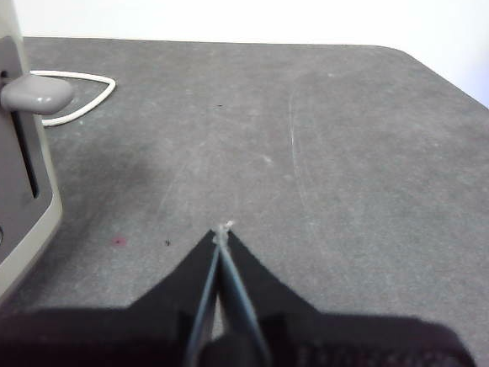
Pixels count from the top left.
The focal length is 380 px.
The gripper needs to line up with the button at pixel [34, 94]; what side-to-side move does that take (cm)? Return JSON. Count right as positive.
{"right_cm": -9.5}
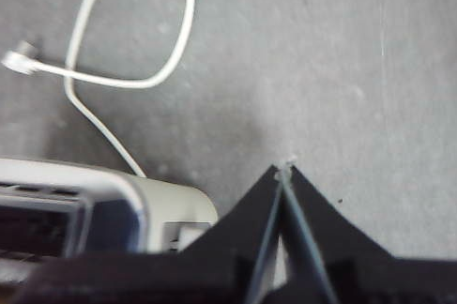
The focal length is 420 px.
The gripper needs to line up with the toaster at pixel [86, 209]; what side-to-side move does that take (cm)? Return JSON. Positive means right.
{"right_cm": -14.6}
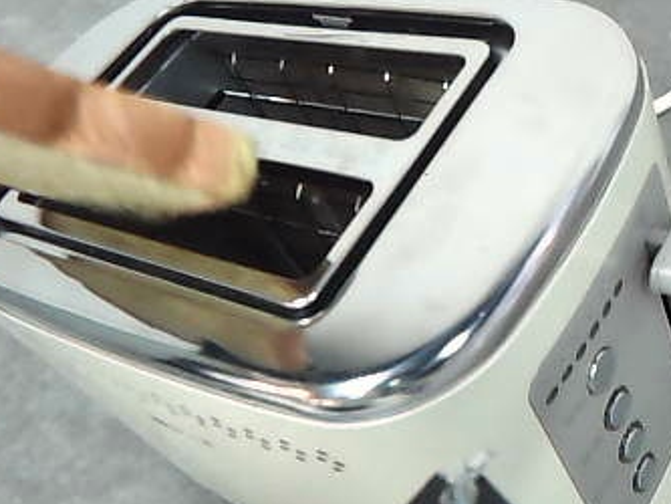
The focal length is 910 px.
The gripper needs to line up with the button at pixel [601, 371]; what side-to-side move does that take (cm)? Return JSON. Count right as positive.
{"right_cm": 3.7}
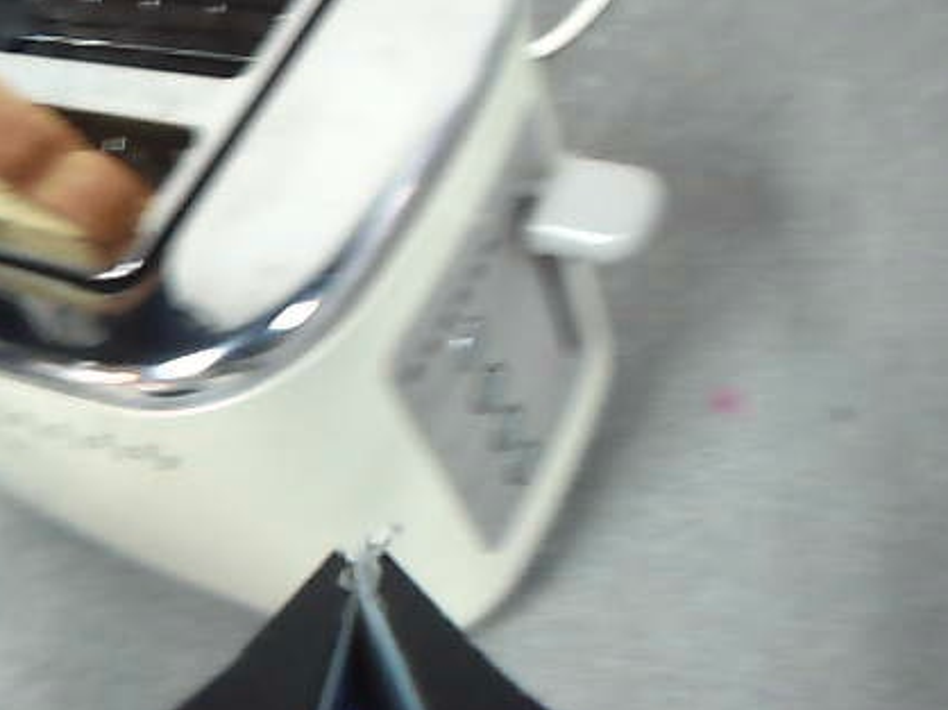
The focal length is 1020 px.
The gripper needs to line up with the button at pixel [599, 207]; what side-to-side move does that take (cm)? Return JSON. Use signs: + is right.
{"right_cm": 5.6}
